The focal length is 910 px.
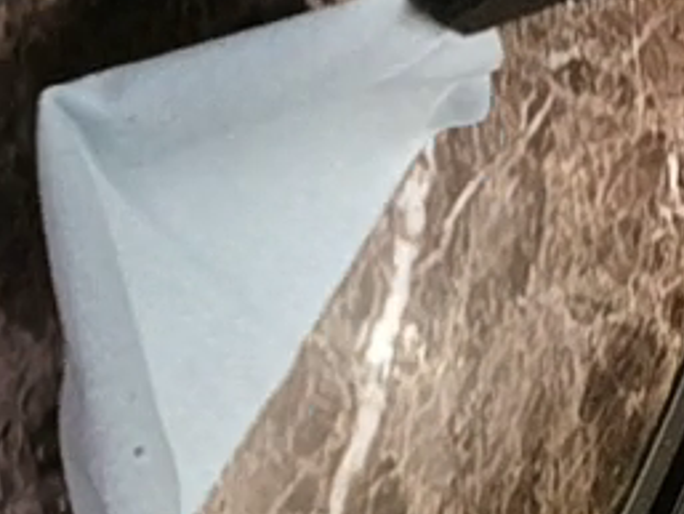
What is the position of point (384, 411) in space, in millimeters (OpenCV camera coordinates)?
(8, 29, 171)

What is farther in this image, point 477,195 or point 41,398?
point 477,195

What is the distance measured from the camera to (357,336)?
169mm

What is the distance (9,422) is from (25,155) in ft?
0.143

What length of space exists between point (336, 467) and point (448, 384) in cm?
2.8

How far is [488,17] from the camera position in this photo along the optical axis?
113mm

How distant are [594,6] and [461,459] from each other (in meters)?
0.106

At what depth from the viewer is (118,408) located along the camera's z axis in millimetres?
104

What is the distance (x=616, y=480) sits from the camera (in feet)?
0.657

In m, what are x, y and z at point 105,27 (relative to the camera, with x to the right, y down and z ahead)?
(-0.040, -0.039, 0.148)

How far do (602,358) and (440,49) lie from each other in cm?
10.6

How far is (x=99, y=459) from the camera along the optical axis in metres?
0.103

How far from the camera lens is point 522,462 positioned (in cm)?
18.7

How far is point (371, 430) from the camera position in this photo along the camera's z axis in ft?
0.557

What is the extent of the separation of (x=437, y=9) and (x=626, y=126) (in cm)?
11.2

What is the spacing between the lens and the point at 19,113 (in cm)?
14.0

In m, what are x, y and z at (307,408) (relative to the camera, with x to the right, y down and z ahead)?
(-0.006, 0.027, 0.163)

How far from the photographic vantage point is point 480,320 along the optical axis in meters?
0.183

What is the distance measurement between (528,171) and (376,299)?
4.6 centimetres
